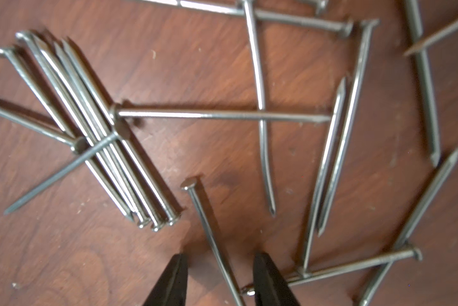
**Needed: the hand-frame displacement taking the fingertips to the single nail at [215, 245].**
0.3 centimeters to the left, 1.1 centimeters up and 0.1 centimeters forward from the fingertips.

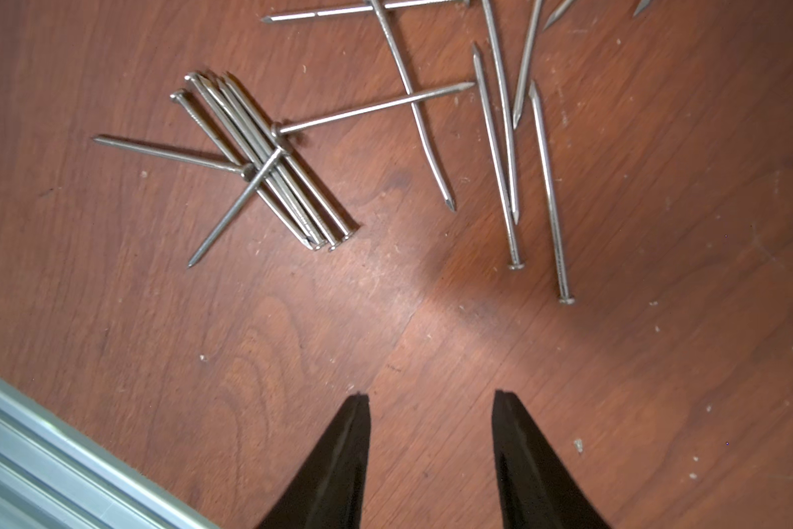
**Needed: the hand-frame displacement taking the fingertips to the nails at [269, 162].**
6.3 centimeters to the left, 5.1 centimeters up and 6.0 centimeters forward from the fingertips.

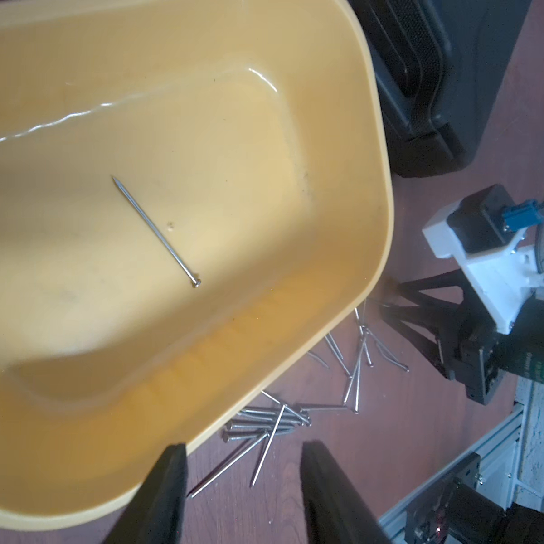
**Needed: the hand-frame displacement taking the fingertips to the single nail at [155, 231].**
5.4 centimeters to the left, 3.1 centimeters up and 11.1 centimeters forward from the fingertips.

